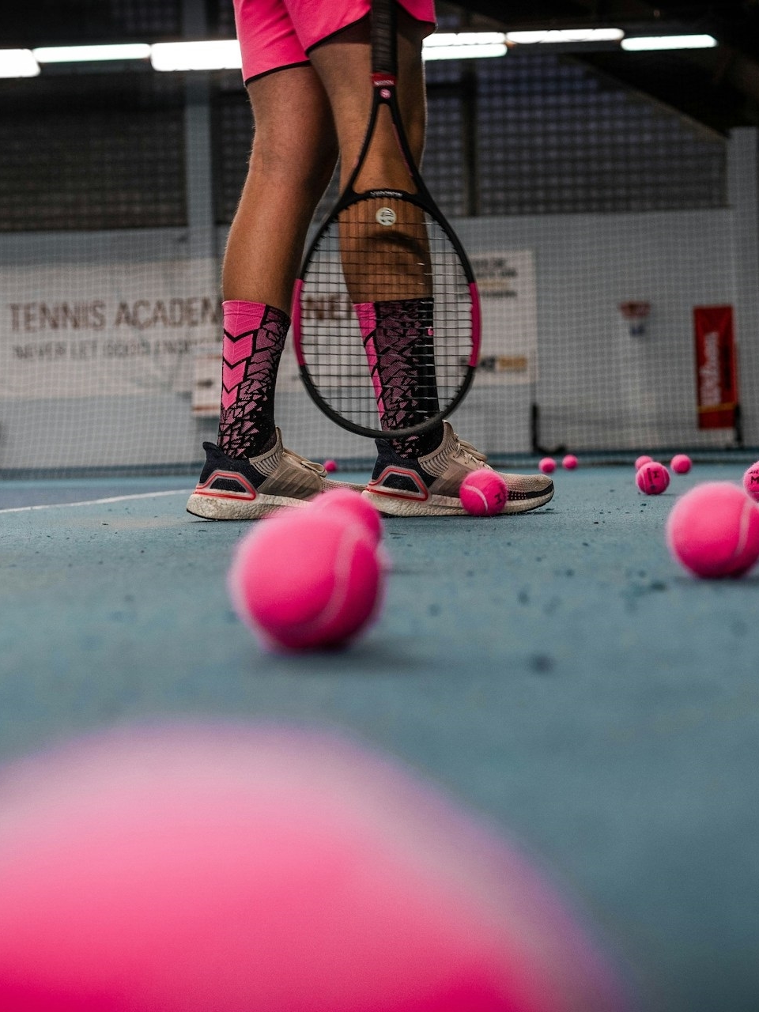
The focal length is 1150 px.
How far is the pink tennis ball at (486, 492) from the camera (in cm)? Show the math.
Edge pixels: (459, 492), (508, 492)
True size ≈ 10.0 cm
Size in pixels = 508 − 459 = 49 px
Distance from the camera = focal length × true size ÷ size in pixels = 1150 × 10.0 ÷ 49 = 234.7 cm
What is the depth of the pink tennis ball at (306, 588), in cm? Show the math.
Edge pixels: (228, 579), (382, 579)
True size ≈ 11.8 cm
Size in pixels = 382 − 228 = 154 px
Distance from the camera = focal length × true size ÷ size in pixels = 1150 × 11.8 ÷ 154 = 88.1 cm
